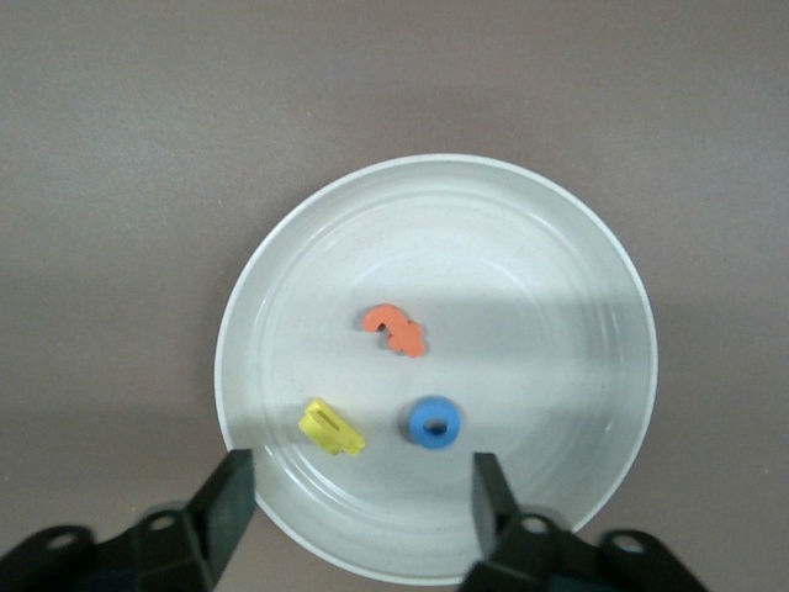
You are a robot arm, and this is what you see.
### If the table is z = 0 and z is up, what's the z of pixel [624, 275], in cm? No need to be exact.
approximately 2 cm

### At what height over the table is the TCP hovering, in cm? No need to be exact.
approximately 7 cm

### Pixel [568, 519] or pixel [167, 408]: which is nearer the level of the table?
pixel [167, 408]

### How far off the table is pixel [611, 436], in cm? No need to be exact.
approximately 2 cm

